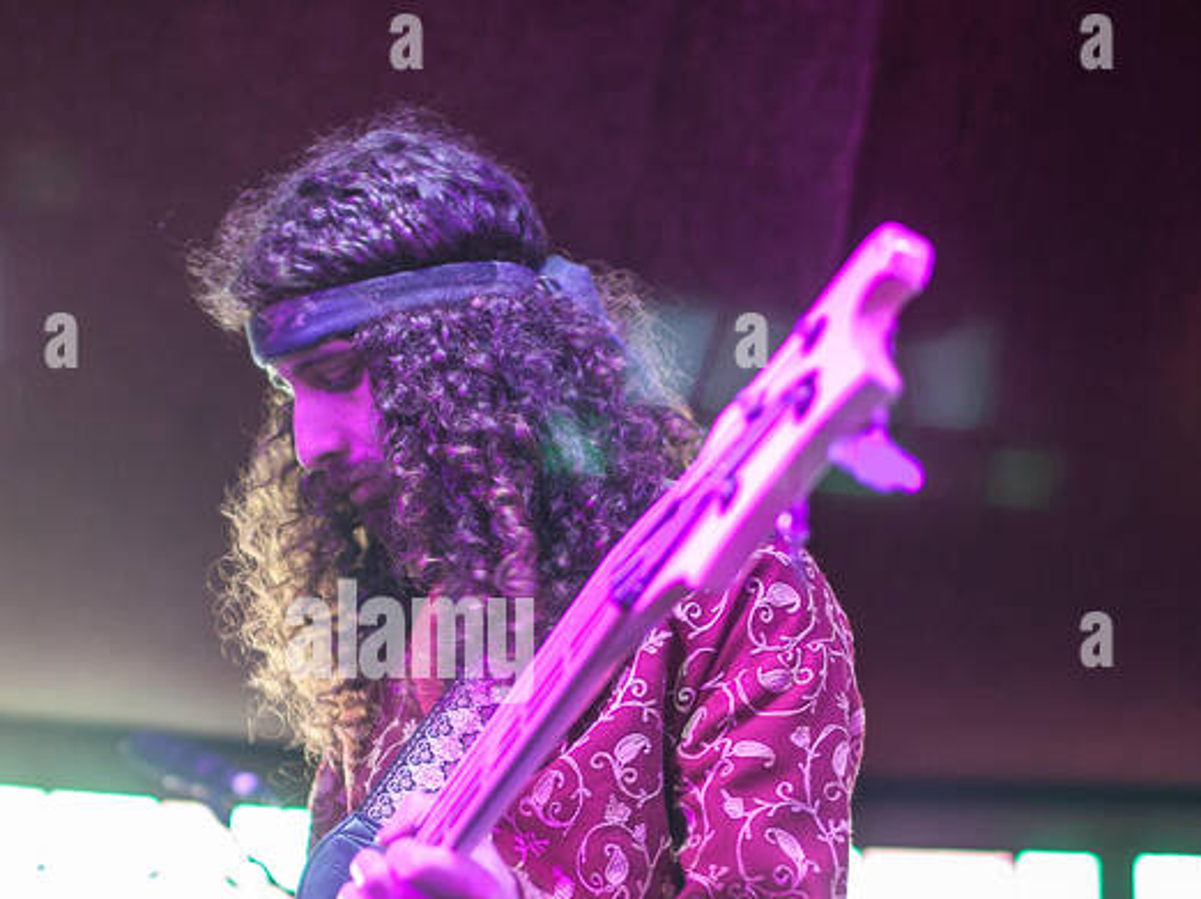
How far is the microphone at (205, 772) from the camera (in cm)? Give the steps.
Edges: (123, 744), (263, 802)
Physical span parallel to the image plane ≈ 35.3 cm
Span in the image = √((263 - 123)² + (802 - 744)²) = 152 px
Focal length ≈ 2270 px
Distance from the camera = focal length · physical span / span in the image = 2270 · 35.3 / 152 = 527.2 cm
